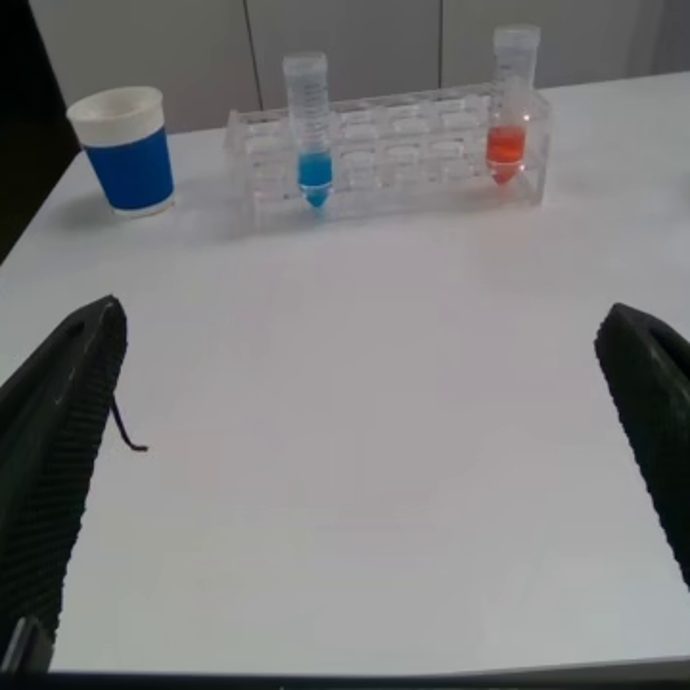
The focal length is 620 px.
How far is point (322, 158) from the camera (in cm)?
46.0
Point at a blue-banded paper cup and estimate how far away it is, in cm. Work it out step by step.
Location: (133, 175)
Edge pixels: (112, 91), (129, 216)
Size in pixels = √((129 - 112)² + (216 - 91)²) = 126 px
Physical size ≈ 10.7 cm
Depth = focal length · physical size / size in pixels = 620 · 10.7 / 126 = 52.7 cm
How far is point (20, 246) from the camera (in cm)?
52.1
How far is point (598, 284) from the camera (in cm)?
39.2
